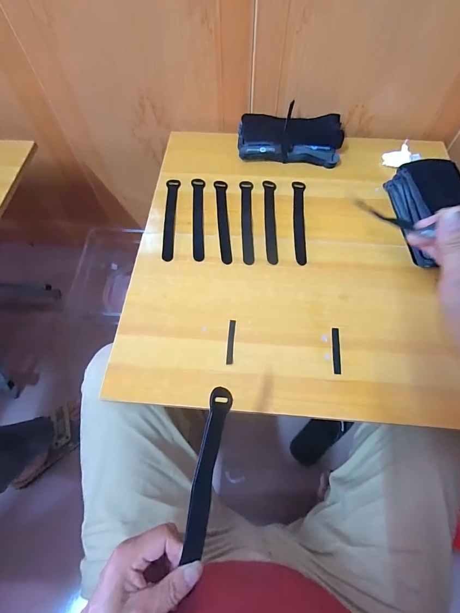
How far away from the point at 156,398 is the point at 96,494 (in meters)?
0.137

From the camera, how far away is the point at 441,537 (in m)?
0.384

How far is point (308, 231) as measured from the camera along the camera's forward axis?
1.799ft

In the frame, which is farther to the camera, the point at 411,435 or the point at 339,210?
the point at 339,210

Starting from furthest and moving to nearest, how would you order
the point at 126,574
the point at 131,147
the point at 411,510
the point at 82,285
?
the point at 82,285
the point at 131,147
the point at 411,510
the point at 126,574

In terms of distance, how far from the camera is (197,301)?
0.496 metres

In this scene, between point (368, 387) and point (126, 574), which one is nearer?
point (126, 574)

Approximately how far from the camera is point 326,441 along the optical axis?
2.692ft

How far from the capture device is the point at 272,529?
1.492ft

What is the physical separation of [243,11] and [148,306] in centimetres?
52.7

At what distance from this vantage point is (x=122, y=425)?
0.420 m

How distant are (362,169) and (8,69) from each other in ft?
2.535

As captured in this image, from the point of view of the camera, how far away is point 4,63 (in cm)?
63.5

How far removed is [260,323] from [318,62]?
0.512m

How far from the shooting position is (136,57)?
59.6 centimetres

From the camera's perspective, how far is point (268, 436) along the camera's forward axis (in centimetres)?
86.3

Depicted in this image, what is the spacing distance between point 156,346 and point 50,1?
630 millimetres

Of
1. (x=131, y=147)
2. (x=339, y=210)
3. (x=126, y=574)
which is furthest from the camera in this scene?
(x=131, y=147)

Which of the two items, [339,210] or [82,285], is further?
[82,285]

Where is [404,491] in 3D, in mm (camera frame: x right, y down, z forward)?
(238, 253, 416)

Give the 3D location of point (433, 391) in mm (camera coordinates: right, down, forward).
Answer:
(276, 116, 414)

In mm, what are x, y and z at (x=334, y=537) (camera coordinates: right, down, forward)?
(147, 325, 429)

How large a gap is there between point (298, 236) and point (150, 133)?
1.524 ft
